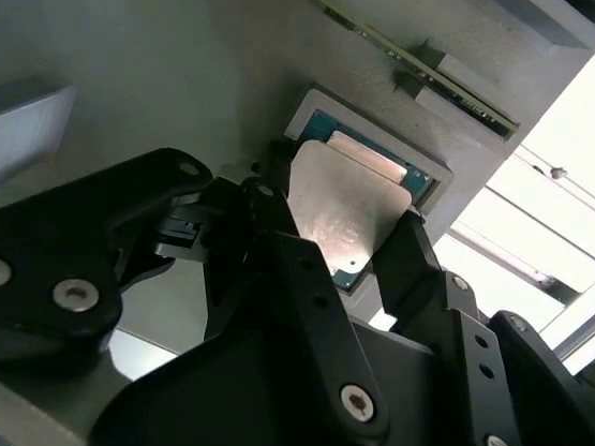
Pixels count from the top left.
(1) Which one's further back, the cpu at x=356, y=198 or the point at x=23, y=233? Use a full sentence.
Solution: Of the cpu at x=356, y=198 and the point at x=23, y=233, the camera is farther from the cpu at x=356, y=198.
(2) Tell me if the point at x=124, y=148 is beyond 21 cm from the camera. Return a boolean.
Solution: False
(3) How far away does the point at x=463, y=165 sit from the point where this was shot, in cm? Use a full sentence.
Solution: Relative to the camera, the point at x=463, y=165 sits at a depth of 15.0 cm.
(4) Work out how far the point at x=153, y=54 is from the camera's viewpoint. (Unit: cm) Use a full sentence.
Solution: In camera coordinates, the point at x=153, y=54 has a depth of 13.7 cm.
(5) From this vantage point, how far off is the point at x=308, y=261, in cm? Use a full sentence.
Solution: Measured from the camera, the point at x=308, y=261 is 8.9 cm away.
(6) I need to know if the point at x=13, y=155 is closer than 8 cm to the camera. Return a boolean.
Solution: False
